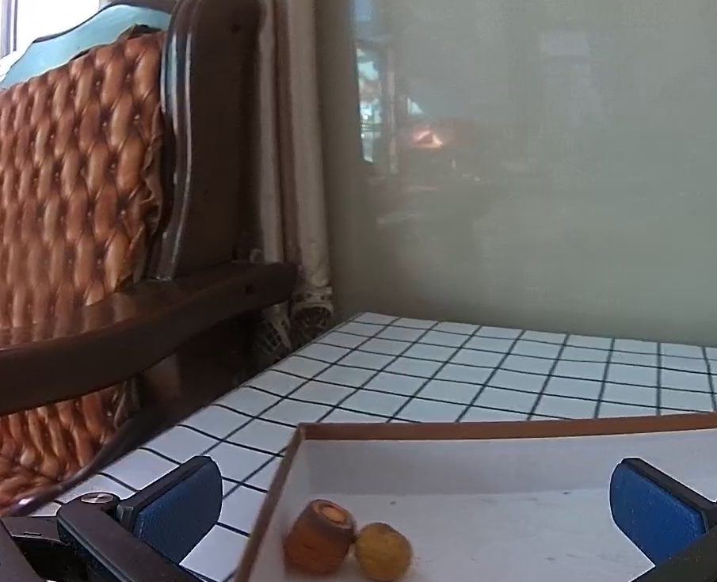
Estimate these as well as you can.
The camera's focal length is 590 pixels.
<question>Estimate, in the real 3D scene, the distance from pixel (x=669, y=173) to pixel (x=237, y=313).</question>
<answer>Roughly 0.462 m.</answer>
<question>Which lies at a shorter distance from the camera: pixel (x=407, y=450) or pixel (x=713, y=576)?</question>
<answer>Pixel (x=713, y=576) sits closer.</answer>
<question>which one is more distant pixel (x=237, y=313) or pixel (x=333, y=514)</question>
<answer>I'd go with pixel (x=237, y=313).</answer>
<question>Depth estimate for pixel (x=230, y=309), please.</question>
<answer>About 0.576 m.</answer>
